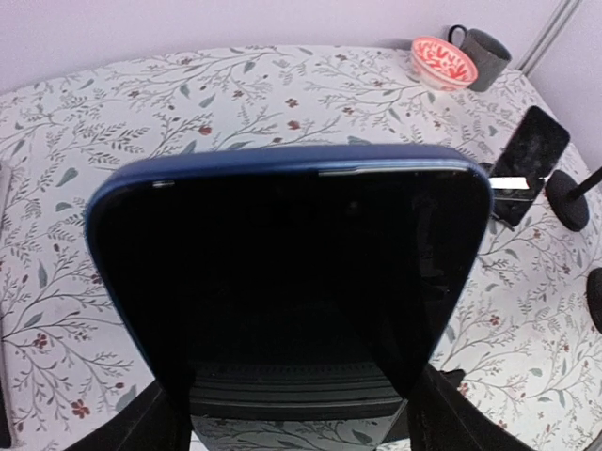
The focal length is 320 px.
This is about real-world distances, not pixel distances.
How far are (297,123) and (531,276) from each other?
0.359 metres

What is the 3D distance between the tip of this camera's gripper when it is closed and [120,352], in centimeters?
22.1

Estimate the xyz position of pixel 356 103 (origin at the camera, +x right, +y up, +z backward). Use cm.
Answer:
(8.0, 15.9, -41.1)

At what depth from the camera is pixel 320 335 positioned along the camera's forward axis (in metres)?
0.064

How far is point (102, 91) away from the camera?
1.195 feet

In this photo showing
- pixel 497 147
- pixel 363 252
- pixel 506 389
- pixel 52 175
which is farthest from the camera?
pixel 497 147

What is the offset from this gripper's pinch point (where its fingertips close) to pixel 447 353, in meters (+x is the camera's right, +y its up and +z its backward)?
(0.148, -0.081, -0.184)

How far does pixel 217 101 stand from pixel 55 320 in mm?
312

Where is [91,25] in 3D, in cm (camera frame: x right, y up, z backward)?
(-29.2, 27.7, -33.1)

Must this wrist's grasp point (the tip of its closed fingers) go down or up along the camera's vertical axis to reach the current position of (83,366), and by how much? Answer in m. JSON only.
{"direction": "down", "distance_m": 0.079}

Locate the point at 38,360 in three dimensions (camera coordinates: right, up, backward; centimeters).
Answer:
(-24.5, -13.2, -21.4)

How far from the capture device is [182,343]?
2.49 inches

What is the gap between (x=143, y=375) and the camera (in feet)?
0.761

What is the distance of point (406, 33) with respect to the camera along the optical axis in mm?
492

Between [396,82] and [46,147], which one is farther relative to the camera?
[396,82]

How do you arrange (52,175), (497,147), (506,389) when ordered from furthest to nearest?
(497,147) → (52,175) → (506,389)

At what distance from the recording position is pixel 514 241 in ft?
1.156

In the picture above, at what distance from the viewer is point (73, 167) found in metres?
0.307

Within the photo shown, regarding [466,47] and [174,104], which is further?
[466,47]

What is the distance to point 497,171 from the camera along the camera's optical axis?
333mm

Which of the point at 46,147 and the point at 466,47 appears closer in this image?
the point at 46,147

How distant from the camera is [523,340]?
29.3 centimetres

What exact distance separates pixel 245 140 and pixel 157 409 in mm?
321

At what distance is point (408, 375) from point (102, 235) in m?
0.080

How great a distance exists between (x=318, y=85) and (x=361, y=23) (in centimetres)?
16.6

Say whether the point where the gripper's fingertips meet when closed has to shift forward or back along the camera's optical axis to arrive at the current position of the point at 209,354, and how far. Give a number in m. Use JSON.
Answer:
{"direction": "back", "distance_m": 0.028}

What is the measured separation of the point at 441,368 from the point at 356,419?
238 mm
